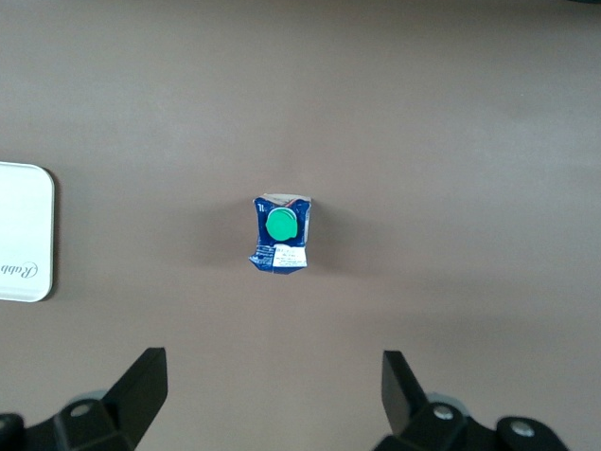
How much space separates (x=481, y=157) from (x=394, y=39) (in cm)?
22.4

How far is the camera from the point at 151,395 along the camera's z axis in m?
0.136

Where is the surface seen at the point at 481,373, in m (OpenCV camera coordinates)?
(0.301, 0.246, 0.602)

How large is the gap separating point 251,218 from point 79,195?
27.6 cm

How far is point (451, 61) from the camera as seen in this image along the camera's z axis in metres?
0.548

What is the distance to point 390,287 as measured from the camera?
0.588 metres

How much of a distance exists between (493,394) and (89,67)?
834 millimetres

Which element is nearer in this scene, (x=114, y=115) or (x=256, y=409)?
(x=114, y=115)

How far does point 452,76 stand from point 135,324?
0.638 meters

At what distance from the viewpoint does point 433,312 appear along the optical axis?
592 mm

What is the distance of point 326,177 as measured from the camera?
571mm

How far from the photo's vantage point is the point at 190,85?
55.9cm

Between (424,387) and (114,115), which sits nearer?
(114,115)

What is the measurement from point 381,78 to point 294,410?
0.556m

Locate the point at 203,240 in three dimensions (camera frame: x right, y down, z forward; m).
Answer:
(-0.155, 0.023, 0.585)

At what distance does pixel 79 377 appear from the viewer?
61.5 centimetres

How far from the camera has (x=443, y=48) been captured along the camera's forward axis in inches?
21.50

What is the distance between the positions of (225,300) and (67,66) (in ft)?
1.432

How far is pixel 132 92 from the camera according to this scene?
561mm

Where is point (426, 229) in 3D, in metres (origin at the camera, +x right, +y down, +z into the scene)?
(0.199, 0.007, 0.577)

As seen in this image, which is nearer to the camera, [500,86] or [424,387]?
[500,86]
